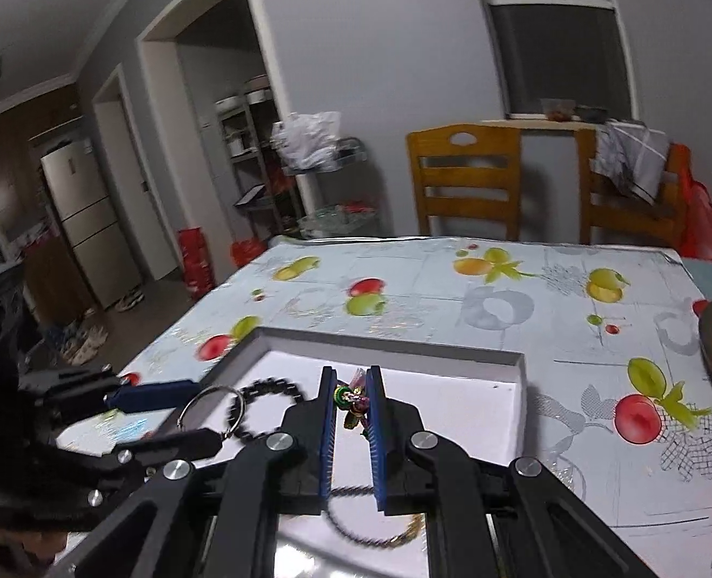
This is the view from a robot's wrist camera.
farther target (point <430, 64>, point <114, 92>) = point <114, 92>
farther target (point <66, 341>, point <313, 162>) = point <66, 341>
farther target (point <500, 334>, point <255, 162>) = point <255, 162>
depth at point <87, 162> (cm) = 231
